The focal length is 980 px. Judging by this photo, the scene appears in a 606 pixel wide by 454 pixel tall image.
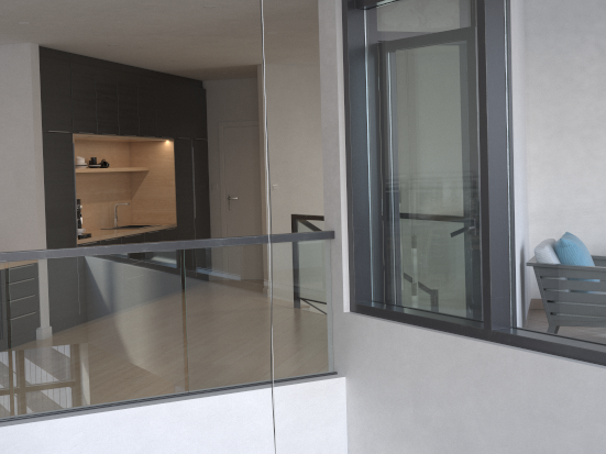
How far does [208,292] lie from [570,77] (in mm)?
2358

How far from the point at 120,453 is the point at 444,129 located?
251cm

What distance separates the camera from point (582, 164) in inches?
179

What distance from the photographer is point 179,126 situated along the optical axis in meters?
12.1

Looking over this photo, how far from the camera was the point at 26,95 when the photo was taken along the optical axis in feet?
28.4

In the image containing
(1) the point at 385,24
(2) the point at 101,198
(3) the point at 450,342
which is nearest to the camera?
(3) the point at 450,342

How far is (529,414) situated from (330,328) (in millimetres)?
1704

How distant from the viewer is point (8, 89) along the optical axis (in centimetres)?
872

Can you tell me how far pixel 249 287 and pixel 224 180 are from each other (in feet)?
24.2

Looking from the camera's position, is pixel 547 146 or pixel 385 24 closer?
pixel 547 146

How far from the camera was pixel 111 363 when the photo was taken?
5.40 m

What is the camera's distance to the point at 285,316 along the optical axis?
595cm

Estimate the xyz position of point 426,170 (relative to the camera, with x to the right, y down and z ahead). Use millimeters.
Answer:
(689, -316, 5530)

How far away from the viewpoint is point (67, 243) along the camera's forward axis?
9287 millimetres

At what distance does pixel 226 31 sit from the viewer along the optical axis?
332 inches

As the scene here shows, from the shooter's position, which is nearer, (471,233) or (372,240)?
(471,233)

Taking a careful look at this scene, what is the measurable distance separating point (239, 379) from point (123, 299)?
889 mm

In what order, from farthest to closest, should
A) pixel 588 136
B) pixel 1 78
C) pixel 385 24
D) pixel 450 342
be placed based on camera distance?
1. pixel 1 78
2. pixel 385 24
3. pixel 450 342
4. pixel 588 136

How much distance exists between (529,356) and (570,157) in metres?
0.95

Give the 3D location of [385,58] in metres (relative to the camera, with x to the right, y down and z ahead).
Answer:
(0.49, -1.00, 5.80)

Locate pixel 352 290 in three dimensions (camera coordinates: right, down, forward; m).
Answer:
(0.30, 0.39, 6.02)

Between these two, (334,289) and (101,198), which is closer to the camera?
(334,289)

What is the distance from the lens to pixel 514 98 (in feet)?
16.0
